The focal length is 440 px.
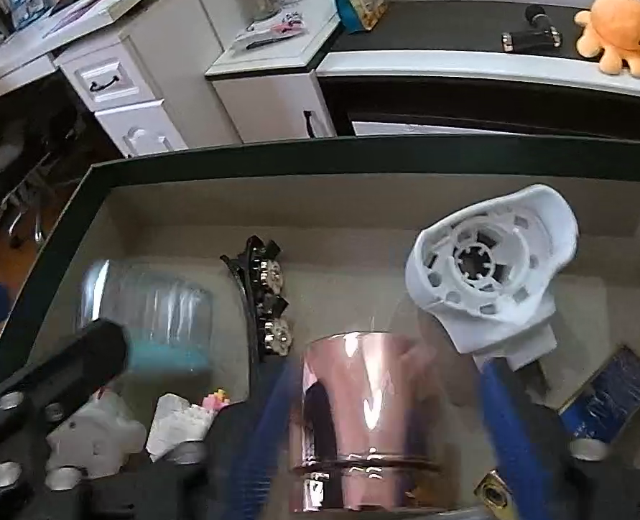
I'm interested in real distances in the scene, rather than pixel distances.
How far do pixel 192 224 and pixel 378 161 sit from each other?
11.3 cm

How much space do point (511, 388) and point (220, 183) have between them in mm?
161

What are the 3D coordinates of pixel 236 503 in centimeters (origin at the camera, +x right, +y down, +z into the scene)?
(-1.5, 4.1, 6.7)

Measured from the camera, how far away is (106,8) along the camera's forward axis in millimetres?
743

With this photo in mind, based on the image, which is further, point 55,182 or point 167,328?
point 55,182

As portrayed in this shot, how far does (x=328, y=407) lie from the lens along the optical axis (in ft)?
0.366

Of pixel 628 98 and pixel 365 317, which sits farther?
pixel 628 98

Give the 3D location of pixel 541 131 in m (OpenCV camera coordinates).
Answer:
(0.438, -0.260, 0.780)

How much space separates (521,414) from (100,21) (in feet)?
3.302

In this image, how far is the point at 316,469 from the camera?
11.0 centimetres

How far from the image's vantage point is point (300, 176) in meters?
0.188

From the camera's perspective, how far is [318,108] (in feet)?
3.250

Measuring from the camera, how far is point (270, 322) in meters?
0.182

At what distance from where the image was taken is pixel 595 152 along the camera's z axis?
135mm

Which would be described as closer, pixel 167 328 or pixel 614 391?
pixel 614 391

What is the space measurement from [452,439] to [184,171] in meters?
0.167

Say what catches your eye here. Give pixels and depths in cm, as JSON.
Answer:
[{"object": "rose-gold metal cup", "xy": [368, 423], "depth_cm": 10.5}]

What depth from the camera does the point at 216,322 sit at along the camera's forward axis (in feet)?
0.666
